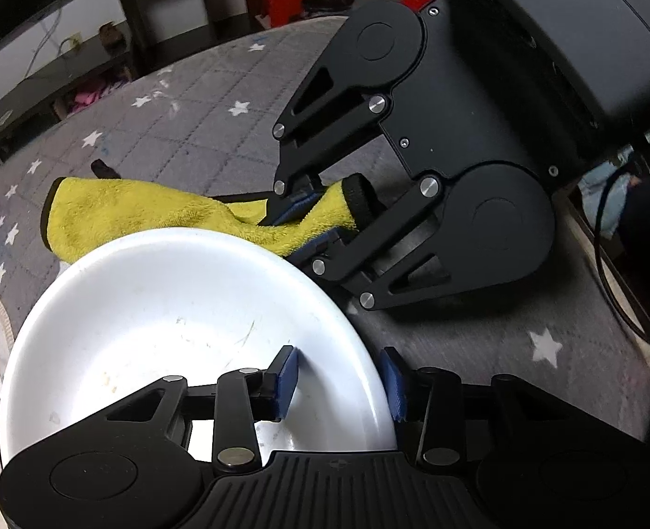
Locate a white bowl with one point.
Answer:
(167, 320)

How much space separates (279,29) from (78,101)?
1531 millimetres

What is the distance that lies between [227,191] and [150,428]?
192 millimetres

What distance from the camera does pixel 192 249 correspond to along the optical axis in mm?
163

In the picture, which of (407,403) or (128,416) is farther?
(407,403)

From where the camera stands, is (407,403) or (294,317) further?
(294,317)

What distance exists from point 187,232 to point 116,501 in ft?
0.46

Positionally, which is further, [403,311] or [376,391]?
[403,311]

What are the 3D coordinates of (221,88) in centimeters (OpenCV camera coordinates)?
(-10.1, -16.8, 29.6)

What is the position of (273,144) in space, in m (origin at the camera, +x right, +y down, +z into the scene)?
(-0.040, -0.091, 0.252)

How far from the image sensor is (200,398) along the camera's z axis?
0.298ft

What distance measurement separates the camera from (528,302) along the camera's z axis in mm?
185

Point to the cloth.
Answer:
[144,212]

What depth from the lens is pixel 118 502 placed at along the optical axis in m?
0.04

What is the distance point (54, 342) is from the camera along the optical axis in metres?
0.15

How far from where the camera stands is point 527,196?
0.10 meters

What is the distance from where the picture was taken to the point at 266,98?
28.2 centimetres

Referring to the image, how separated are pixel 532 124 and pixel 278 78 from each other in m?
0.27

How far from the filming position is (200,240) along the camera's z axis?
16.2 cm
